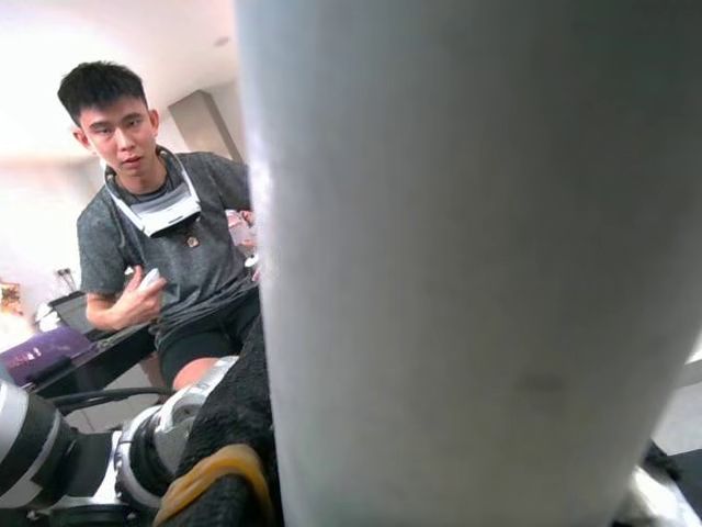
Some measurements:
Query: What's the distance from my viewpoint to the surface at <318, 295>?
[A] 6.2 centimeters
[B] 9.5 centimeters
Result: [A] 6.2 centimeters
Query: Compare the depth of the surface at <136, 233> and the surface at <77, 501>. Which is farther?
[A] the surface at <77, 501>
[B] the surface at <136, 233>
Result: [B] the surface at <136, 233>
Query: Where along the depth axis is the surface at <273, 157>, counting from the camera?
[A] 6.1 centimeters
[B] 8.7 centimeters
[C] 3.0 centimeters
[D] 4.3 centimeters
Result: [A] 6.1 centimeters
Query: From the camera's viewpoint, is the surface at <157, 286> closer in than the surface at <443, 479>?
[A] Yes
[B] No
Result: [B] No
Query: Could you work out the distance between the surface at <318, 295> and the surface at <157, 286>?
[A] 180.8 centimeters
[B] 99.0 centimeters
Result: [B] 99.0 centimeters
Query: How much is the distance from the surface at <273, 157> to the surface at <77, 501>?
[A] 7.5 centimeters
[B] 31.7 centimeters
[C] 3.6 centimeters
[D] 15.4 centimeters
Result: [B] 31.7 centimeters
Query: From where this photo was taken, how far away is the surface at <31, 407>?
[A] 53.6 centimeters
[B] 103.1 centimeters
[C] 27.9 centimeters
Result: [C] 27.9 centimeters
Query: I'd like to know the distance between the surface at <443, 479> and the surface at <136, 233>.
[A] 202.8 centimeters
[B] 109.0 centimeters
Result: [B] 109.0 centimeters
